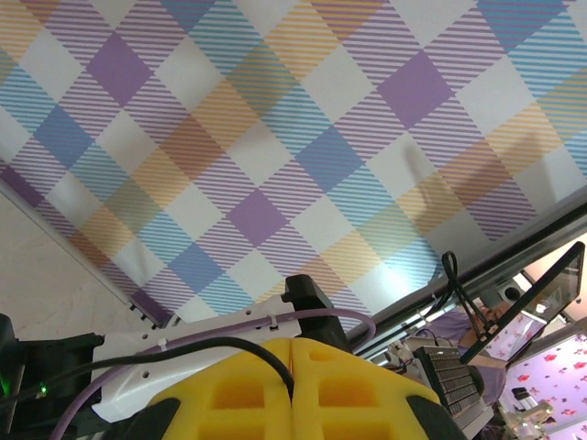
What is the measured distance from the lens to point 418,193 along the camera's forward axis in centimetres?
63.3

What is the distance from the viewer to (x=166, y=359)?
297 millimetres

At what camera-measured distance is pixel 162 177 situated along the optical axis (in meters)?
0.673

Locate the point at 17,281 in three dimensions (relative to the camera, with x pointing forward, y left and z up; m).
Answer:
(0.563, 0.427, -0.096)

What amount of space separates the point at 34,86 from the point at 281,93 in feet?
1.453

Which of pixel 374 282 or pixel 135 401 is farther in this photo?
pixel 374 282

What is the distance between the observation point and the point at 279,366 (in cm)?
7.4

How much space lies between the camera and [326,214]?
0.667 m

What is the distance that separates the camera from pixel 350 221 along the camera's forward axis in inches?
26.30

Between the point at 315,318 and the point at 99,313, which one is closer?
the point at 315,318

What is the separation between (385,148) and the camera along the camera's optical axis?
0.610 meters

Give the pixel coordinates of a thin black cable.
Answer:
[184,349]

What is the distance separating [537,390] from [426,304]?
13.256 feet

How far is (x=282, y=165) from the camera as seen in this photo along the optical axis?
2.102 feet

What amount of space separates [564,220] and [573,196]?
4.5cm

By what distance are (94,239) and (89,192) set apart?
10.2cm

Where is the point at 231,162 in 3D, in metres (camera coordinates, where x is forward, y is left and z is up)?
(0.649, 0.102, 0.105)
